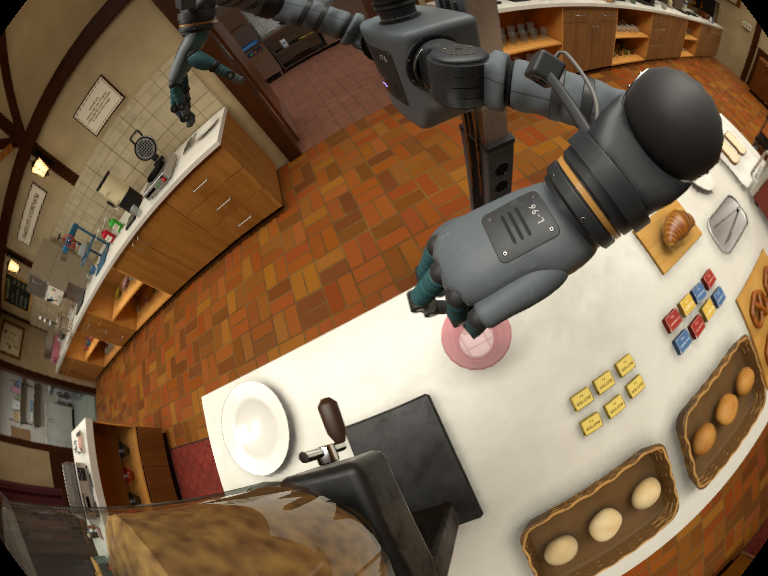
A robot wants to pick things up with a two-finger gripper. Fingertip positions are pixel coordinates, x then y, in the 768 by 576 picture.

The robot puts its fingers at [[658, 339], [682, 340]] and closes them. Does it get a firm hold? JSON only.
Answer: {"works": false, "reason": "misses"}

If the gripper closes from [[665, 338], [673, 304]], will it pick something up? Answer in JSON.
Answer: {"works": true}

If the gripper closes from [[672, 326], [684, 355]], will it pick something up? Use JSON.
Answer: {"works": false, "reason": "blocked"}

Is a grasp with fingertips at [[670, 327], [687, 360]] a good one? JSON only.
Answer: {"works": false, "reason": "blocked"}

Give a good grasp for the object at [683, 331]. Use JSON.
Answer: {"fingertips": [[673, 355], [683, 326]]}

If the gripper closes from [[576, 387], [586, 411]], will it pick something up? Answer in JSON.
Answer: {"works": true}

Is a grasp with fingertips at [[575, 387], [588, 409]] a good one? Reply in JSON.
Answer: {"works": true}

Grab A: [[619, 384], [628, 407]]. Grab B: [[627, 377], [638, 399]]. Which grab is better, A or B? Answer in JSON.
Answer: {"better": "B", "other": "slips"}

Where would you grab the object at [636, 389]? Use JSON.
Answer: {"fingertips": [[629, 404], [637, 368]]}

